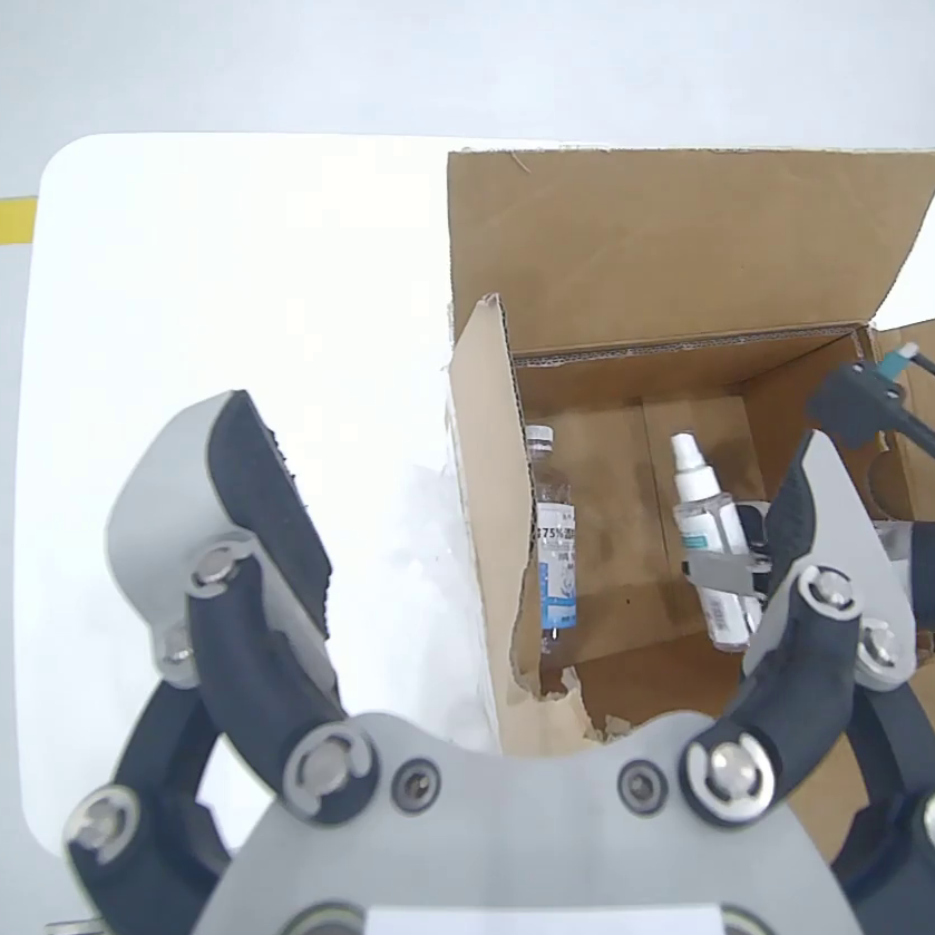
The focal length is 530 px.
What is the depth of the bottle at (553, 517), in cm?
41.3
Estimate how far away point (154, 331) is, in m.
0.434
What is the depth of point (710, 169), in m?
0.268
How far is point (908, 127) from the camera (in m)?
1.560
